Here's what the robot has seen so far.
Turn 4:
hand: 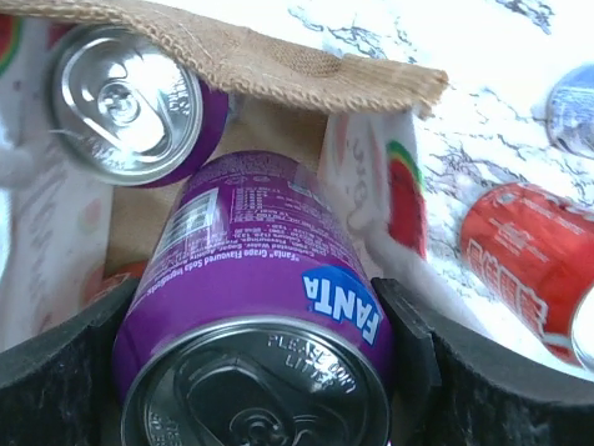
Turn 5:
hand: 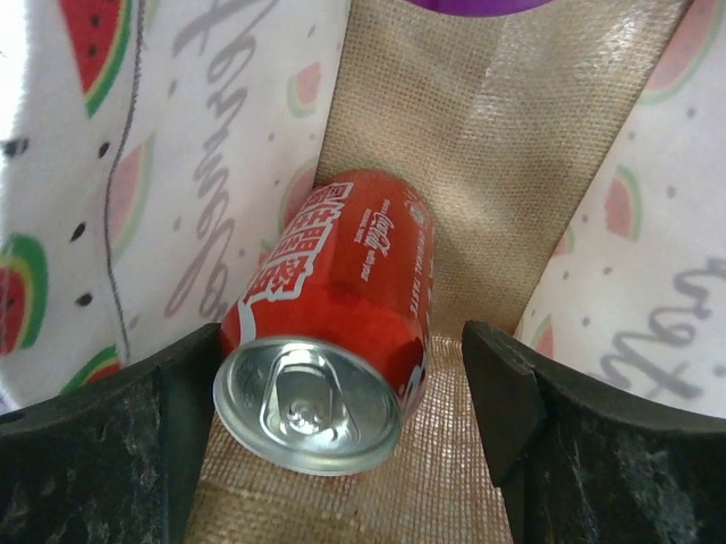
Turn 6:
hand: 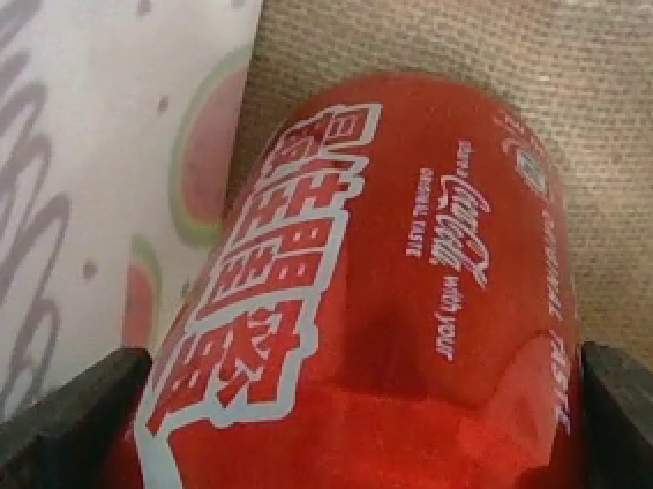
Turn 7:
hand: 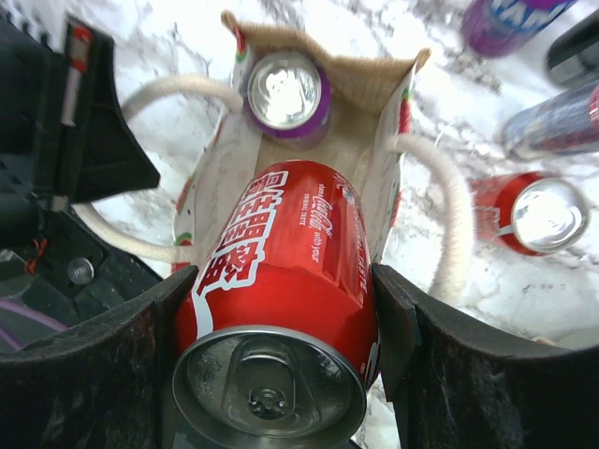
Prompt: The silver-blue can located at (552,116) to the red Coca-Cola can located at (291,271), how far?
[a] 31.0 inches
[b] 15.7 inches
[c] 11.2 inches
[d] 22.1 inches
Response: c

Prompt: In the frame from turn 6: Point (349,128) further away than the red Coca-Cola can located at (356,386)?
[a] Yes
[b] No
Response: a

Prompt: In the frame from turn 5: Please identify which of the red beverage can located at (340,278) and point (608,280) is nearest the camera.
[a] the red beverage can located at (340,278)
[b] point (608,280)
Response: a

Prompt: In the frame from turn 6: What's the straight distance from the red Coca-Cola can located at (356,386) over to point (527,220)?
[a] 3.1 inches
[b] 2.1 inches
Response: b

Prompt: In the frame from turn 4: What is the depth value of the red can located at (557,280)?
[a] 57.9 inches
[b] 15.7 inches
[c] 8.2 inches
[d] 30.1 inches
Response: c

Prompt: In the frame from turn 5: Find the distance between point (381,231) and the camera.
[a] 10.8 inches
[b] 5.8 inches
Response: b

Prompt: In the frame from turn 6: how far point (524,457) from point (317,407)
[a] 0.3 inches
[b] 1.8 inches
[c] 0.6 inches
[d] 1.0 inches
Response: d

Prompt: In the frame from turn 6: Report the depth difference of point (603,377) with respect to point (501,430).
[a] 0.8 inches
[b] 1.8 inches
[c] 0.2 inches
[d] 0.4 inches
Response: a

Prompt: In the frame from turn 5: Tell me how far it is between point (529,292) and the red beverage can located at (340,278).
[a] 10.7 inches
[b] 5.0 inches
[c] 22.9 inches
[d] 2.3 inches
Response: b

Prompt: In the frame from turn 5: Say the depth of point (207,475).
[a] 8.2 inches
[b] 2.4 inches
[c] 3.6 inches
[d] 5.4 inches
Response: d

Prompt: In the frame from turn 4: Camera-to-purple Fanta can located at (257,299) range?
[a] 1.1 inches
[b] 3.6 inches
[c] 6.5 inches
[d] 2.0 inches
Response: b

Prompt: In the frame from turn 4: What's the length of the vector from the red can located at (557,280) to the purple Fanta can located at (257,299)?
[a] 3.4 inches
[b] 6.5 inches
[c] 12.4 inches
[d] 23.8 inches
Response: b

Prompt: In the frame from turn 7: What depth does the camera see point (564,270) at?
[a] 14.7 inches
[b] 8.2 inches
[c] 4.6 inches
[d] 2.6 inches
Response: a

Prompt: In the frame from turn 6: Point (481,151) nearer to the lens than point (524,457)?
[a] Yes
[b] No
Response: b

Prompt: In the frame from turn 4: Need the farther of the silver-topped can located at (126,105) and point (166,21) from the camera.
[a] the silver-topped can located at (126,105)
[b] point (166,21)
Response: a

